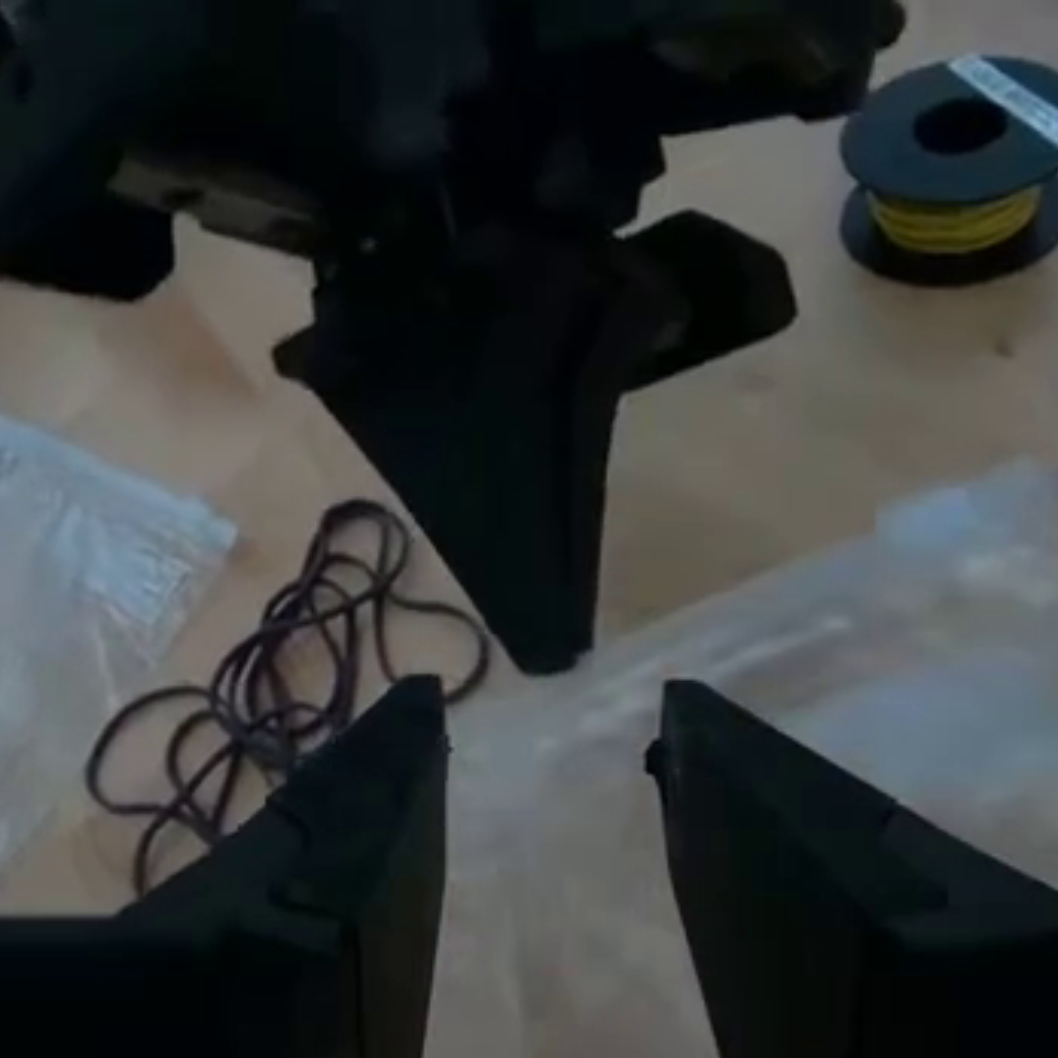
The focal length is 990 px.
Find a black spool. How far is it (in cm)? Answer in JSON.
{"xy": [940, 150], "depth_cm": 30.1}
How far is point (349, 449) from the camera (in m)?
0.352
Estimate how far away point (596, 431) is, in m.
0.189
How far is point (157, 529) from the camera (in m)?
0.361
